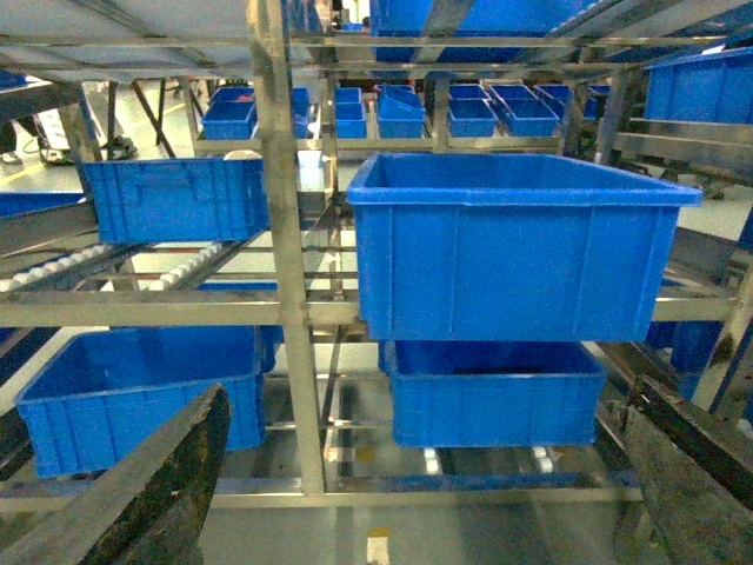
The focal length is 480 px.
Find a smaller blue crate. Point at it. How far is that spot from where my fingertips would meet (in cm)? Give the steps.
Where the fingertips would meet: at (429, 403), depth ≈ 10.0 cm
Smaller blue crate: at (461, 393), depth ≈ 93.7 cm
Forward = object depth - fingertip depth = 93.7 - 10.0 = 83.7 cm
Right of the fingertips ≈ 13.5 cm
Down from the fingertips ≈ 17.0 cm
Distance = sqrt(forward^2 + right^2 + down^2) = sqrt(83.7^2 + 13.5^2 + 17.0^2) = 86.5 cm
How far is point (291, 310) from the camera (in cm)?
66.6
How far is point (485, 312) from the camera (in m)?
0.522
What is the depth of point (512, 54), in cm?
91.2
